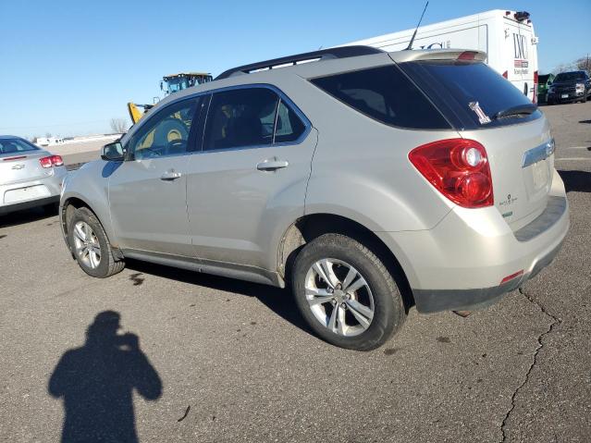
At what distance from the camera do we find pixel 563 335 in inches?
118

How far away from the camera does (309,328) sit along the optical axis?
11.3ft

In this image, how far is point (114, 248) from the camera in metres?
4.74

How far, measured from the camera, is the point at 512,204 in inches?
106

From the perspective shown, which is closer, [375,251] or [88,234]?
[375,251]

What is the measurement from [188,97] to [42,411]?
251cm

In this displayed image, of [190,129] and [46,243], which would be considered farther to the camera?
[46,243]

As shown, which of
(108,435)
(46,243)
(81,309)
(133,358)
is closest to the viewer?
(108,435)

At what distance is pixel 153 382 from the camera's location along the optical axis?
2.97 meters

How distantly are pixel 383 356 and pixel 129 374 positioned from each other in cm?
165

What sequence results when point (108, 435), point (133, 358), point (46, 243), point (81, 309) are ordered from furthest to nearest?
point (46, 243), point (81, 309), point (133, 358), point (108, 435)

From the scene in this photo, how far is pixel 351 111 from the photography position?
2873mm

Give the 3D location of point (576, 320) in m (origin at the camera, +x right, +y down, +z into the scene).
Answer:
(1.87, 0.66, 3.14)

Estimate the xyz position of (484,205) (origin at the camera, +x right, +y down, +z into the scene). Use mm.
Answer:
(1010, -84, 2524)

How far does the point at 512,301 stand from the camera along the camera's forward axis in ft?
11.6

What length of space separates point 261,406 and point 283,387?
197 mm

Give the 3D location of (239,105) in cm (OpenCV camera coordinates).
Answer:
(-42, -87, 355)

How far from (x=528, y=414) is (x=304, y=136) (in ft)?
6.53

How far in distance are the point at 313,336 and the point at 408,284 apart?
0.86 metres

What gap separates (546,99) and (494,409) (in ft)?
104

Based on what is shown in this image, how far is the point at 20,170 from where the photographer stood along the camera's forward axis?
7.75 meters

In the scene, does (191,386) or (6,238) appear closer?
(191,386)

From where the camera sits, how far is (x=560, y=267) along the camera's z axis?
13.2 ft
